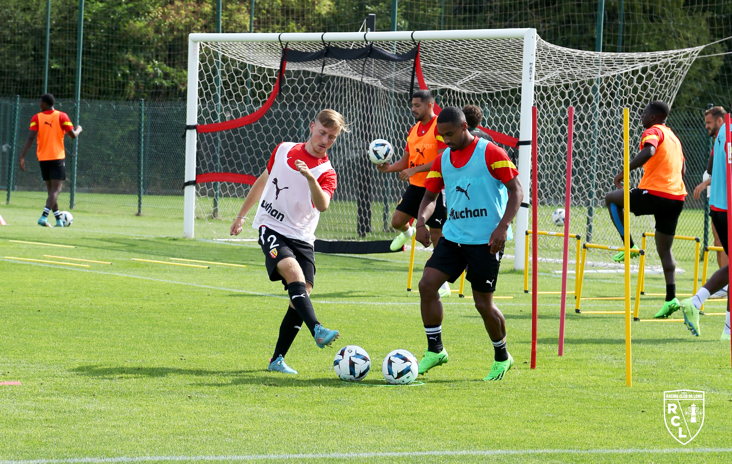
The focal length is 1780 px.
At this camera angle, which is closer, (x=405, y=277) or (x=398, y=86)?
(x=405, y=277)

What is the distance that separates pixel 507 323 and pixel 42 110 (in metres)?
20.9

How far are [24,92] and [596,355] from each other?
4868 centimetres

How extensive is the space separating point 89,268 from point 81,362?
411 inches

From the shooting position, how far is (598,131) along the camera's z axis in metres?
32.2

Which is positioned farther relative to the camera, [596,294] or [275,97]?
[275,97]

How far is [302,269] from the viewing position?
39.5 ft

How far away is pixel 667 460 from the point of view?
26.7 feet

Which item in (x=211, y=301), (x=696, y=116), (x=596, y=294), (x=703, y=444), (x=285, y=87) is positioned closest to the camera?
(x=703, y=444)

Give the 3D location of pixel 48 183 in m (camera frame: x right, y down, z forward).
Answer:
(-5.94, -0.91, 33.31)

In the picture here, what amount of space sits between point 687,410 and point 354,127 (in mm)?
21941

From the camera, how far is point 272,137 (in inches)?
1624

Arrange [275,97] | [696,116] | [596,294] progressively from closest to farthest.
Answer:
1. [596,294]
2. [275,97]
3. [696,116]

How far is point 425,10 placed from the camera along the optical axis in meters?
44.8

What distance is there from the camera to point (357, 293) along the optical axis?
20.0 metres

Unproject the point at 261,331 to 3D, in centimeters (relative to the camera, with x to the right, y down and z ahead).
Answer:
(-86, 82, 1473)

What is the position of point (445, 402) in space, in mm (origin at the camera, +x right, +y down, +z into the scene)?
(462, 986, 10289)

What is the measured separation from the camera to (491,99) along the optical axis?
41562 mm

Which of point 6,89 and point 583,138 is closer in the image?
point 583,138

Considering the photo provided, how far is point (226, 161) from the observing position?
4053cm

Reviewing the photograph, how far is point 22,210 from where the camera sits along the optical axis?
42.0 m

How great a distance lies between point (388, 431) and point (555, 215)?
26.4 m

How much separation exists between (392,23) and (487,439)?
27674mm
